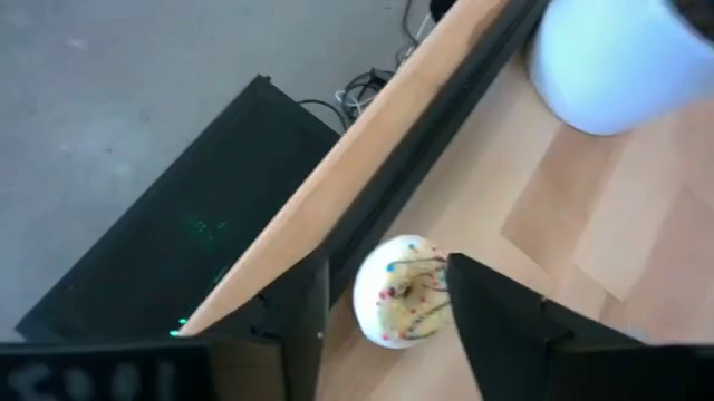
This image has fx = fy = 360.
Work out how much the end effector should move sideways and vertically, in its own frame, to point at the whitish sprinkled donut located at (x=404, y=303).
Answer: right 0.8 cm, down 3.2 cm
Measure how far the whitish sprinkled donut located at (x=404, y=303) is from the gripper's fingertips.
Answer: 4.2 cm
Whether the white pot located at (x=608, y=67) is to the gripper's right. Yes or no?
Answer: yes
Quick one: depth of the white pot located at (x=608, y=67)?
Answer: 18.3 cm
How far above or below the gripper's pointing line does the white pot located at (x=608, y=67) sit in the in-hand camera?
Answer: up 5.9 cm
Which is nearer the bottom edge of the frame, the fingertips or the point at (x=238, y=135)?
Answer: the fingertips
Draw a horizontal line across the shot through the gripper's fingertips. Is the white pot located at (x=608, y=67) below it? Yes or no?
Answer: no
